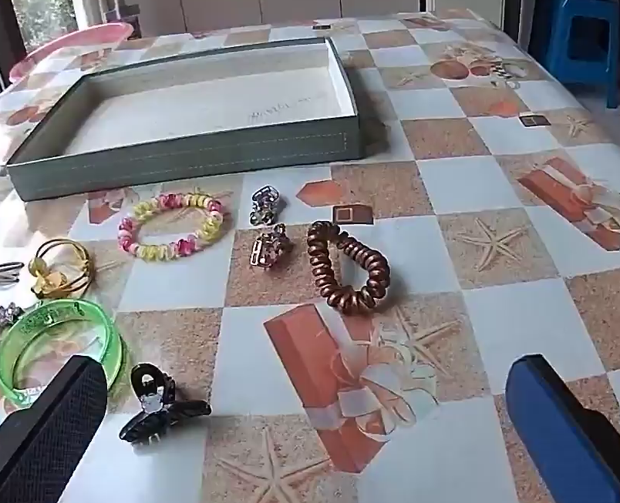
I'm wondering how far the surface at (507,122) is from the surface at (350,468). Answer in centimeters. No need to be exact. Somewhere around 32 cm.
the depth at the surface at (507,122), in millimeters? I'd say 378 mm.
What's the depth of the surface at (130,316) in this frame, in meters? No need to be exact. The camera is 0.25 m from the surface at (130,316).
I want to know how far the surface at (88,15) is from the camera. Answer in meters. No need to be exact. The surface at (88,15) sits about 1.48 m away.
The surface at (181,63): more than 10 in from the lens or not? yes
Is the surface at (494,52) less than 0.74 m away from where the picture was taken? yes
